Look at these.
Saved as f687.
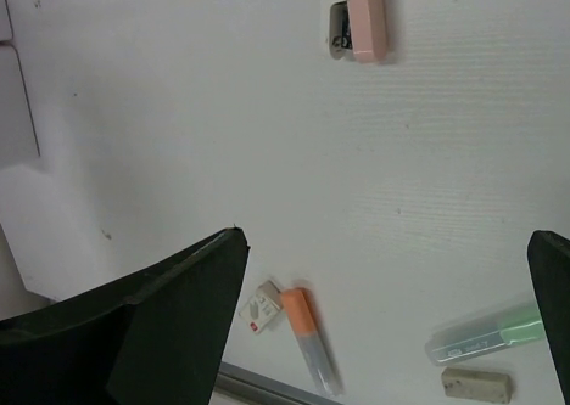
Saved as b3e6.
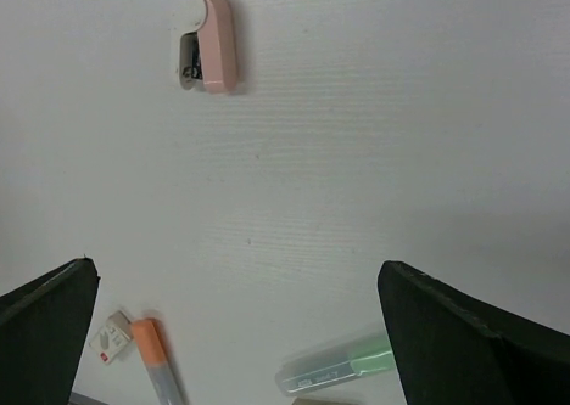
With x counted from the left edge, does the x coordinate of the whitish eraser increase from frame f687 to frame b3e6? no
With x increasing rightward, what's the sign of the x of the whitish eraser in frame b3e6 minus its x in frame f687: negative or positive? negative
